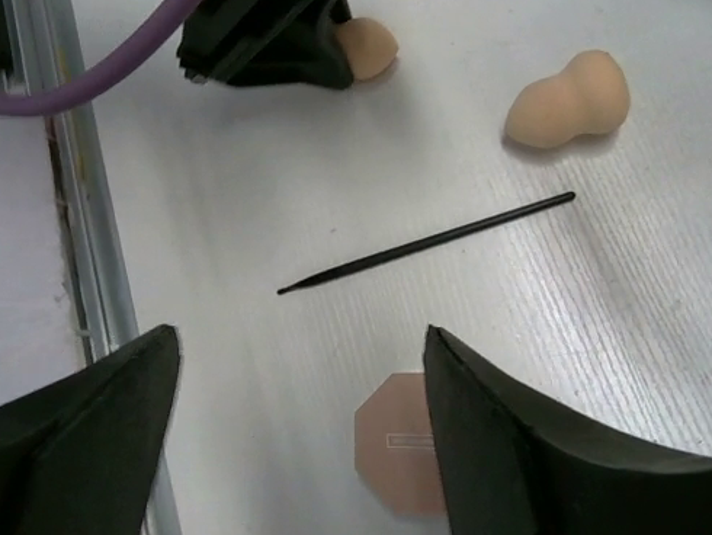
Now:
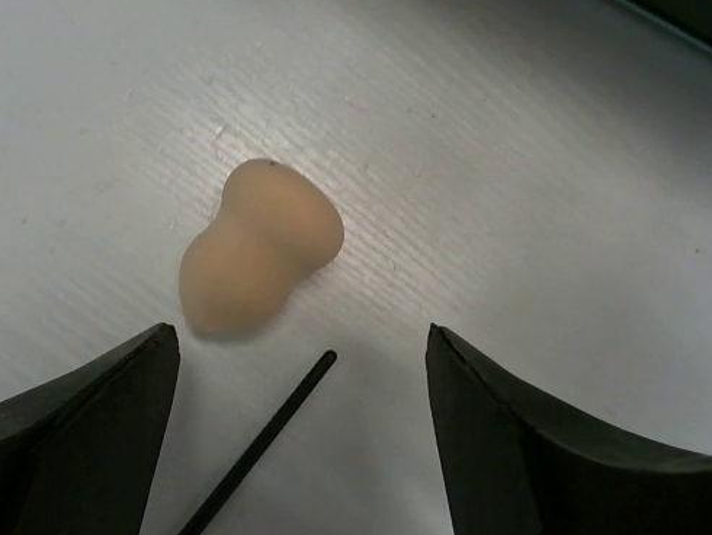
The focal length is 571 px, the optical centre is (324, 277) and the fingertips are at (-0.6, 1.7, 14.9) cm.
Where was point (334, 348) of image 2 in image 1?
[576, 192]
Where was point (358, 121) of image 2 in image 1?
[680, 70]
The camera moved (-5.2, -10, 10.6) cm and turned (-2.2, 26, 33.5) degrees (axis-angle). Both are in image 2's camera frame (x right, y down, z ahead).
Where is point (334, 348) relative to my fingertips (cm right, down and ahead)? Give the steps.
Same point in image 1: (576, 192)
Lens distortion: small
Without the rotation = (576, 192) rotated by (2.2, -26, -33.5) degrees = (229, 130)
Shift in y = 130 - 348 = -218 px
Pixels from centre = 130 - 277 = -147 px
Depth = (focal length * move down - pixels from centre * move ahead) / shift = (571 * (-10) - (-147) * 10.6) / (-218) = (-5710 - (-1558.2)) / (-218) = -4151.8 / (-218) = 19.0 cm
Right of the camera = (x - centre x) * depth / focal length = (334 - 324) * 19.0 / 571 = 0.3 cm
Down from the camera = (y - centre y) * depth / focal length = (348 - 277) * 19.0 / 571 = 2.4 cm
Offset = (right, down, depth) - fingertips = (0.3, 2.4, 19.0) - (-0.6, 1.7, 14.9) = (0.9, 0.7, 4.1) cm
Between the fingers? no
